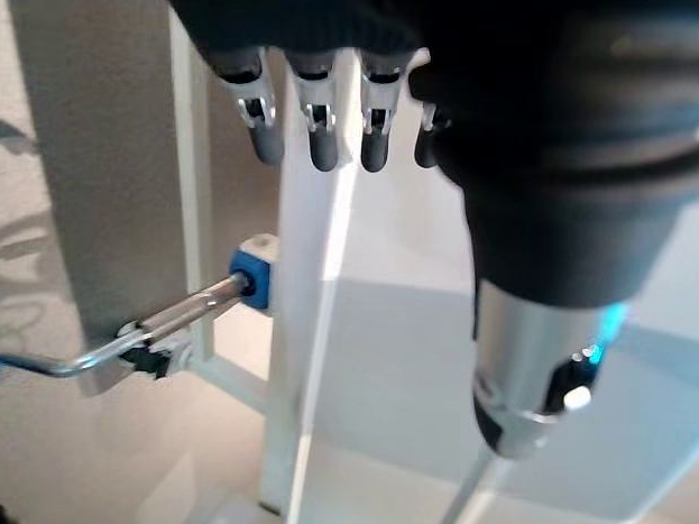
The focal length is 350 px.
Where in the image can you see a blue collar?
(248, 274)

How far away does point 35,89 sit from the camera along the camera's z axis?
0.424 metres

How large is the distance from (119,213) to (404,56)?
54.4cm

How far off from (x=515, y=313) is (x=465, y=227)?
0.096 m

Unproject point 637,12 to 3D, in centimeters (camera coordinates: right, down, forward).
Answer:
(3.1, -2.7, 3.8)

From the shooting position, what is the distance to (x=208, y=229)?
47.6 centimetres

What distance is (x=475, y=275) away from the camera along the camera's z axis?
2.71 inches

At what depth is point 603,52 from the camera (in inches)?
1.60

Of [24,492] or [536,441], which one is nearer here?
[536,441]

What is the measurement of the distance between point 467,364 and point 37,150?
21.28 inches

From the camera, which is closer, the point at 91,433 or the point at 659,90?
the point at 659,90

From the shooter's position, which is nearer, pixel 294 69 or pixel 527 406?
pixel 527 406

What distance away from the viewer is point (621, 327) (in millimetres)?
135

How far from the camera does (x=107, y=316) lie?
556 millimetres

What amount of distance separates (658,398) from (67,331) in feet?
2.151

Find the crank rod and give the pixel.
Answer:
(184,312)

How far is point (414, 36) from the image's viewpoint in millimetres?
56

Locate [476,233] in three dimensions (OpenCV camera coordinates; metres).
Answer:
(0.023, -0.005, 0.062)

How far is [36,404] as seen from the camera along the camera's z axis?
0.517m
